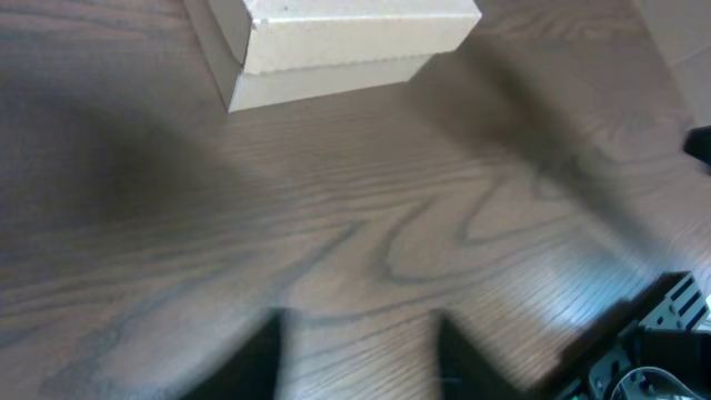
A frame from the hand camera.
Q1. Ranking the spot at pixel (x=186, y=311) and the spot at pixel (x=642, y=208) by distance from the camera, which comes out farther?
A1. The spot at pixel (x=642, y=208) is the farther one.

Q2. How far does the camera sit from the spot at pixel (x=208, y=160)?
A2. That's 0.264 metres.

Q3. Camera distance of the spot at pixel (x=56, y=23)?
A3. Maybe 0.244 metres.

